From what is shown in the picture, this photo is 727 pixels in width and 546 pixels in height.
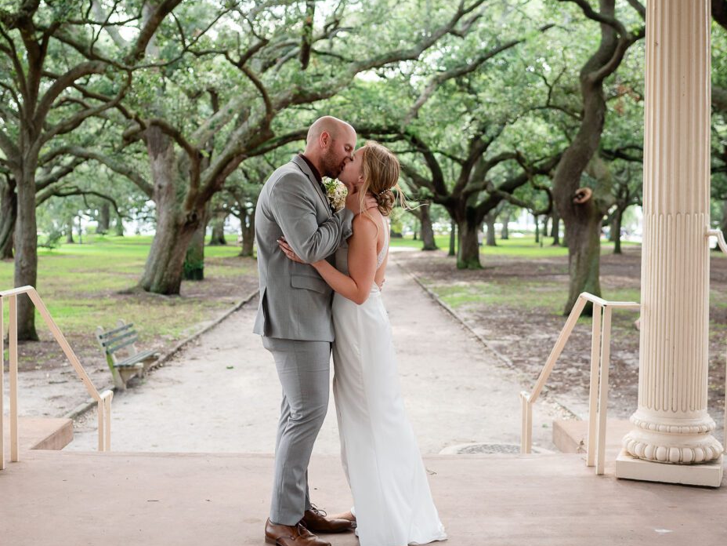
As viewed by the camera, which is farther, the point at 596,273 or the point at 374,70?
the point at 374,70

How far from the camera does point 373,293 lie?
373cm

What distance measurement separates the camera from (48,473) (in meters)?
4.54

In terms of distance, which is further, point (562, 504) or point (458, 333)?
point (458, 333)

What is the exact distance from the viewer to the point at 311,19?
46.4 ft

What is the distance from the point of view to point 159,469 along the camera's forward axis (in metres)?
4.69

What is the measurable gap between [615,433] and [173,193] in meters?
15.5

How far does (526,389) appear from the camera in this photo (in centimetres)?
978

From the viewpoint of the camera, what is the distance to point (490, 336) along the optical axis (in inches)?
547

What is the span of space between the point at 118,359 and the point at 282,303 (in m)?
7.04

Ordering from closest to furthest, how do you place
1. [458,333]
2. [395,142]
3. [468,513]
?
[468,513]
[458,333]
[395,142]

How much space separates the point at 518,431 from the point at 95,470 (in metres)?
4.44

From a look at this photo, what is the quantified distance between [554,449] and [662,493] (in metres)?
2.87

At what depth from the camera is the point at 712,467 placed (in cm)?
449

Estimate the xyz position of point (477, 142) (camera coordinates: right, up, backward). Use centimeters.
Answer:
(375, 430, -2818)

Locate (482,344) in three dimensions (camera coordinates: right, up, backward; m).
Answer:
(1.83, -1.10, -13.19)

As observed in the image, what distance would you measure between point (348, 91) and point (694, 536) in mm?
17461

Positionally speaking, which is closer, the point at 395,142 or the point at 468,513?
the point at 468,513

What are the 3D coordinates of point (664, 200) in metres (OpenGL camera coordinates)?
(1.58, 0.38, -4.52)

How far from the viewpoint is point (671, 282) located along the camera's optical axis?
4511mm

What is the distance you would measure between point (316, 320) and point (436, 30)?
16052 millimetres

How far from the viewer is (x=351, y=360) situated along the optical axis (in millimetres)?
3666

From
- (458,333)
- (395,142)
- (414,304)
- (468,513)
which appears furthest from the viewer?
(395,142)
